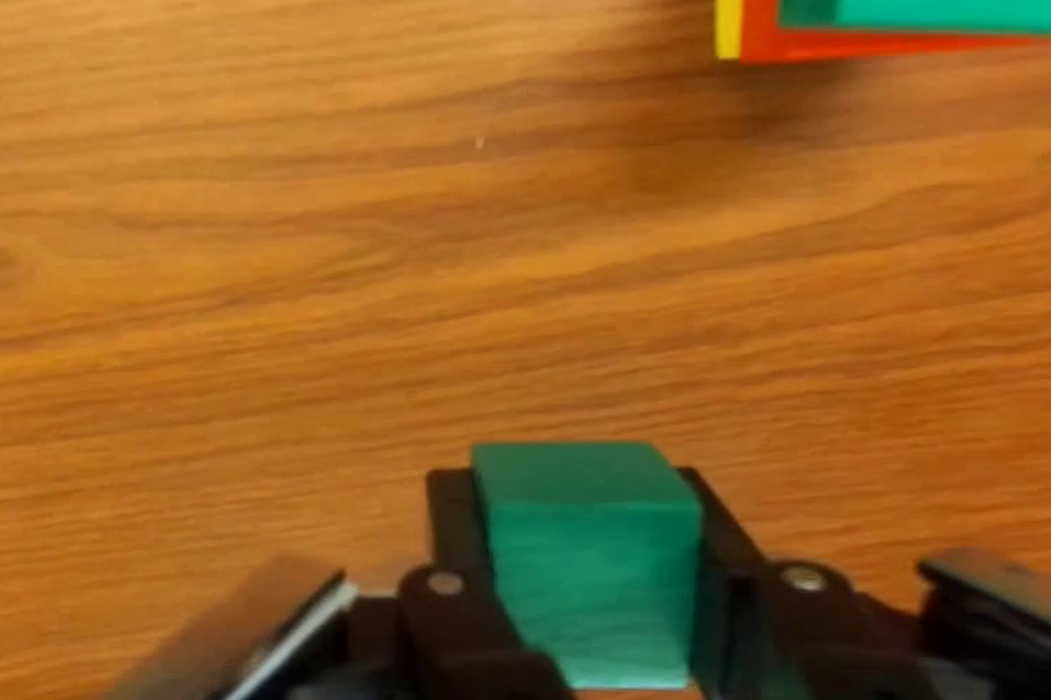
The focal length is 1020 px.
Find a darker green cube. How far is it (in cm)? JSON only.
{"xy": [593, 591], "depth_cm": 15.2}
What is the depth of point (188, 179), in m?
0.295
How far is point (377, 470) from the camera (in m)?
0.315
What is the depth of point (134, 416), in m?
0.313
